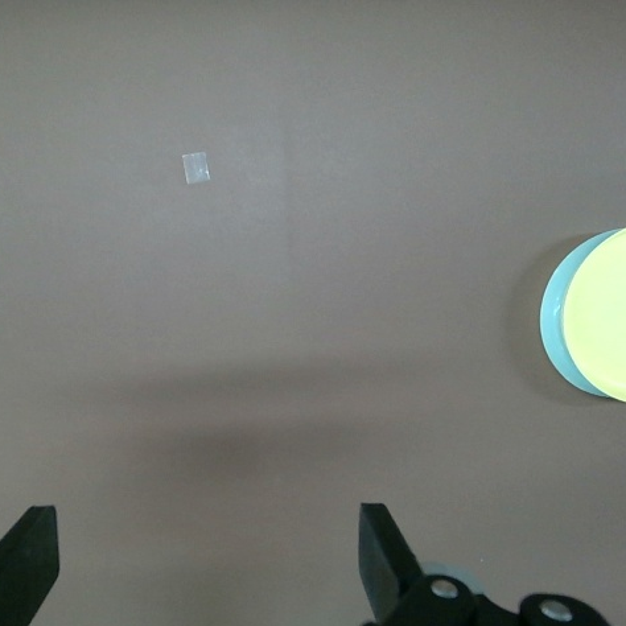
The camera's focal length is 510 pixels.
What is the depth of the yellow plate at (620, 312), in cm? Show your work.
Real span ≈ 16.2 cm
Opposite edges: (610, 237), (610, 395)
Span in pixels = 395 − 237 = 158 px
Depth = focal length × real span / span in pixels = 510 × 16.2 / 158 = 52.3 cm
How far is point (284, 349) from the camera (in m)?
0.553
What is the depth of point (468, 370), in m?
0.551
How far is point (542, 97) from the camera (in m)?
0.515
